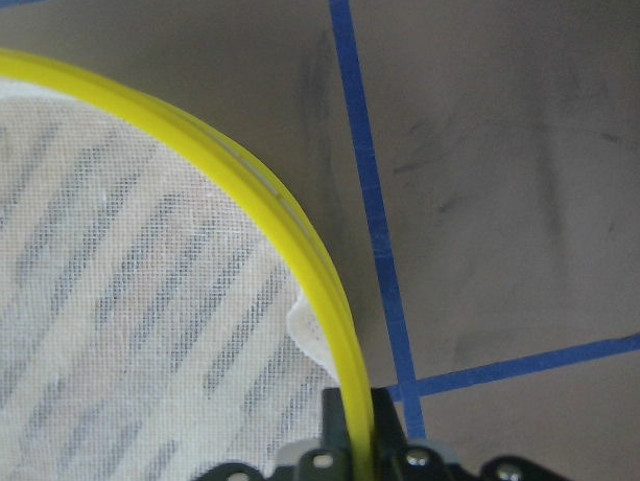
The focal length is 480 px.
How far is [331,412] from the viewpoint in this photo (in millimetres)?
140

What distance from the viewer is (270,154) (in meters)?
0.24

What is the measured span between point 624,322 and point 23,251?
29.8 centimetres

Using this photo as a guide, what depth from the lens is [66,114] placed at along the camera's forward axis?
0.595ft

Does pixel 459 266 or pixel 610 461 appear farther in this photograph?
pixel 610 461

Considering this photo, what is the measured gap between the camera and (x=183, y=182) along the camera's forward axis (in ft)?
0.60

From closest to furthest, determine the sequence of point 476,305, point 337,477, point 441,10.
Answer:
point 337,477
point 441,10
point 476,305

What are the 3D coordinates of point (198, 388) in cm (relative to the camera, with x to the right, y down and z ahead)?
(-4.8, 5.8, 19.0)

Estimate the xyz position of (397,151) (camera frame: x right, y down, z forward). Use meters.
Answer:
(0.040, -0.046, 0.247)

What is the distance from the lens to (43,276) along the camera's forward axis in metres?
0.19

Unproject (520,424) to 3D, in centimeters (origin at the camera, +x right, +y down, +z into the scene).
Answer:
(11.3, 10.3, 27.1)

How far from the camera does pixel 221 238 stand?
187 millimetres

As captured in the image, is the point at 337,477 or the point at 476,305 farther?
the point at 476,305

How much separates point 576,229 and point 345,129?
135mm

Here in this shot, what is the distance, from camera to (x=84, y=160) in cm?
18.3

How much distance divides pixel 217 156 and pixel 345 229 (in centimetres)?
13.6

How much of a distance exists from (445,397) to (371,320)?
0.201ft

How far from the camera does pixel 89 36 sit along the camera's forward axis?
0.763 ft

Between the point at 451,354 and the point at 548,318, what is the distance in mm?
57

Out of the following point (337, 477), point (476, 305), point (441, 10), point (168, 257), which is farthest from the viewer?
point (476, 305)

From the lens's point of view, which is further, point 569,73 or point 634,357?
point 634,357

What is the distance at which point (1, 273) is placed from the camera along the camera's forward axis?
187 millimetres

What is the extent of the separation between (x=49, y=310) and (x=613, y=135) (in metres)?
0.28
